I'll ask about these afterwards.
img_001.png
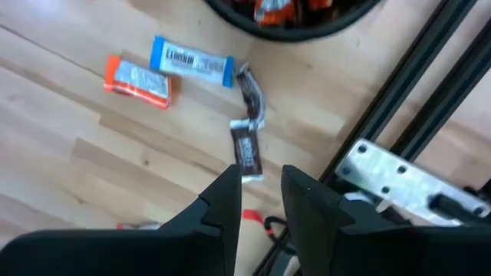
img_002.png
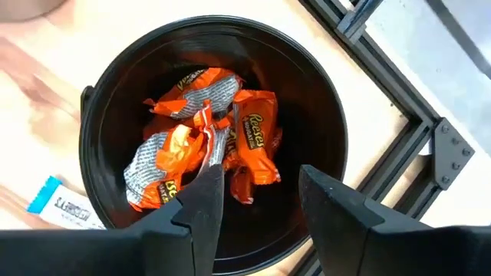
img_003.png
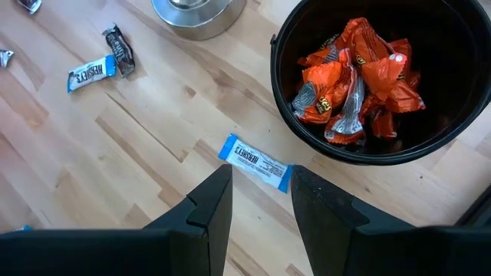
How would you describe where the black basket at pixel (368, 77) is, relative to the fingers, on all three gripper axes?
Move the gripper 9.8 cm to the right, 2.8 cm up and 12.6 cm forward.
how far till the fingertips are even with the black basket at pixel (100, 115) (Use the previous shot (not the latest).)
3.0 cm from the fingertips.
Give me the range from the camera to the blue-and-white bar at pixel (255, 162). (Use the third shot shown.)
Around 29.5 cm.
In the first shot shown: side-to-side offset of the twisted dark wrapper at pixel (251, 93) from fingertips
0.3 cm to the left to line up with the twisted dark wrapper at pixel (251, 93).
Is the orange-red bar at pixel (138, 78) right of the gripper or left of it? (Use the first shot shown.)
Left, no doubt.
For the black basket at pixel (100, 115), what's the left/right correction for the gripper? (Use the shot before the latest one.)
Probably 8.6 cm to the left.
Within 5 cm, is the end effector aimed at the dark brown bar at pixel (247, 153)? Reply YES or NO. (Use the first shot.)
NO
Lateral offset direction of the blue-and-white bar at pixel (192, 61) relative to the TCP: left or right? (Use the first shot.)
Looks like left.
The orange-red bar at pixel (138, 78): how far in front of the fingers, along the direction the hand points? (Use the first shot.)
18.5 cm ahead.
